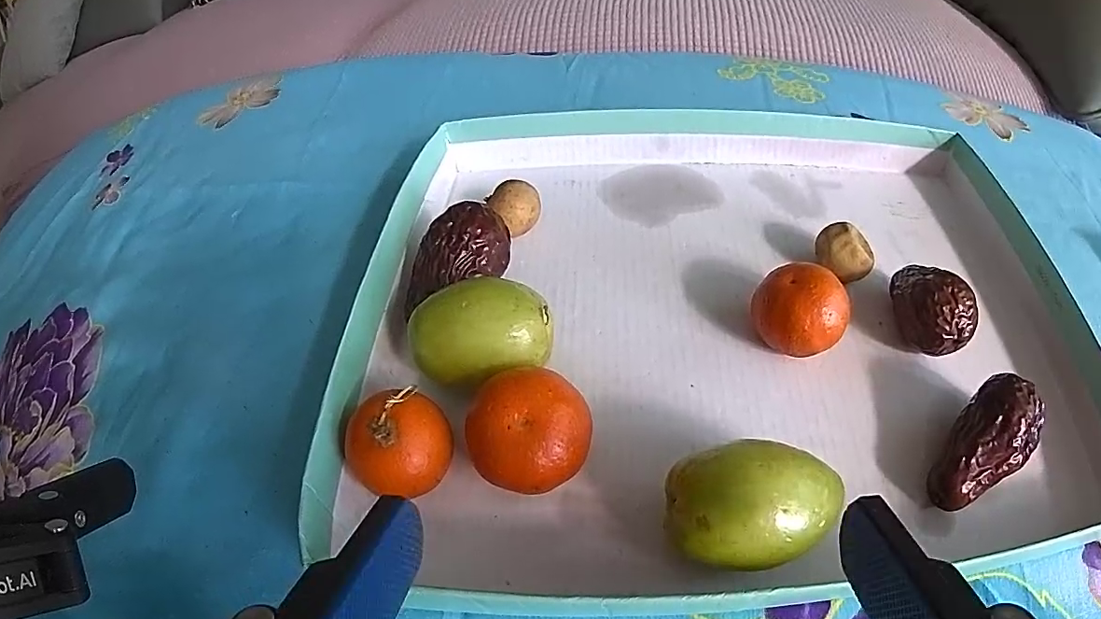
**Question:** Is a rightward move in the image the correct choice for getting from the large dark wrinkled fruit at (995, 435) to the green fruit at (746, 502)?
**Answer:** no

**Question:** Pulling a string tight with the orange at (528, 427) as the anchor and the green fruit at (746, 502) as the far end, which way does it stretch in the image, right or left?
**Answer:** right

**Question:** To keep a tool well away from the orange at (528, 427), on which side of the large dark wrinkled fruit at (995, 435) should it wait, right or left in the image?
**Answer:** right

